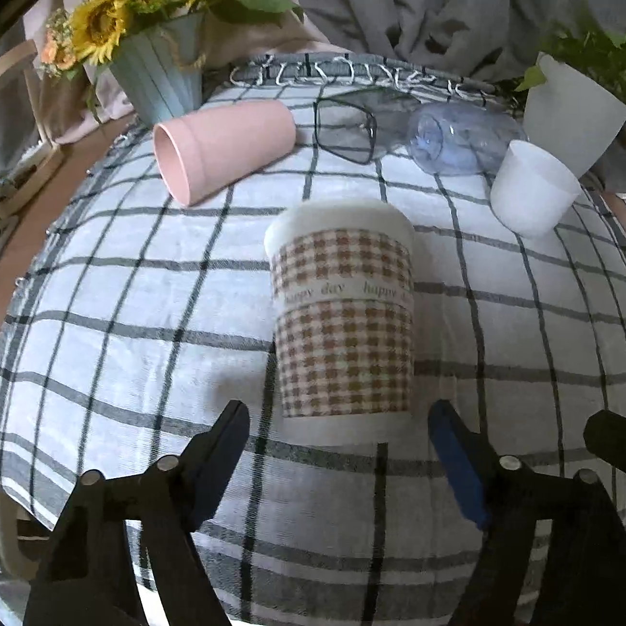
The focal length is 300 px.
Q: Not the length, the width: how wide is the brown houndstooth paper cup at pixel (342, 317)? Give it in inches. Digits only.
A: 2.1
Q: please estimate depth for the checked tablecloth at pixel (101, 299)
Give it in inches. Digits only.
A: 6.4
Q: Tell me how far into the scene the pink cup at pixel (222, 145) sits, measured from the camera. Give it in inches. Digits only.
A: 6.6
Q: Of the two, the brown houndstooth paper cup at pixel (342, 317) and the white cup at pixel (532, 192), which is closest to the camera?
A: brown houndstooth paper cup
